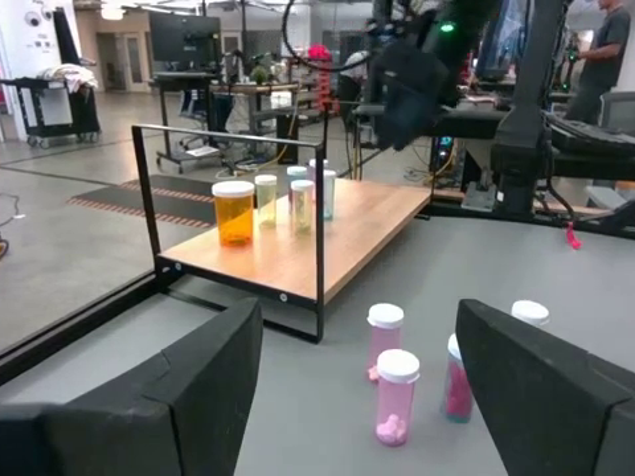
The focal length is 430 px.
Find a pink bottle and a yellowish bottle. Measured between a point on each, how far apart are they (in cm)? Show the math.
Pink bottle: at (396, 361), depth ≈ 28.2 cm
Yellowish bottle: at (232, 192), depth ≈ 46.6 cm
Offset in the image plane ≈ 19.8 cm
Depth offset = 46.6 - 28.2 = 18.4 cm
Distance = √(offset in the image plane² + depth offset²) = √(19.8² + 18.4²) = 27.0 cm
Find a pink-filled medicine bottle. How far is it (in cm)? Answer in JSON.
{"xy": [458, 401], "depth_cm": 31.8}
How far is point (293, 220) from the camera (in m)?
0.532
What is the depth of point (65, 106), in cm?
361.4
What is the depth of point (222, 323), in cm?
8.9
